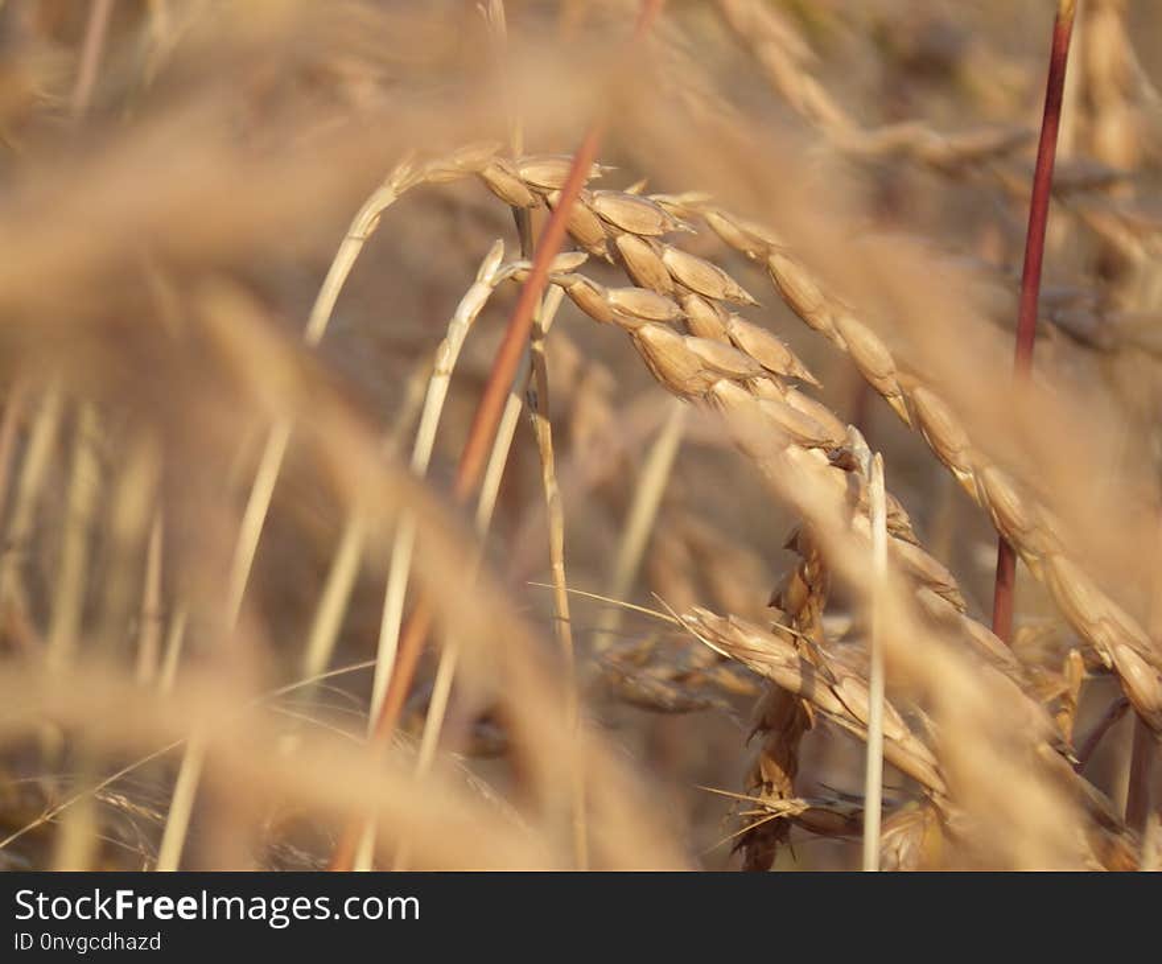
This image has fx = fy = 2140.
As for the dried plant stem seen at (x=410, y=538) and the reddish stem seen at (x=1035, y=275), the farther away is the reddish stem.
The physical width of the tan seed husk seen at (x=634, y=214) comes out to 0.4 centimetres.
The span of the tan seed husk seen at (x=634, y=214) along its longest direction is 1.1 centimetres.
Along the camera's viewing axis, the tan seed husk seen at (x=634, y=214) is 23.0 centimetres out.
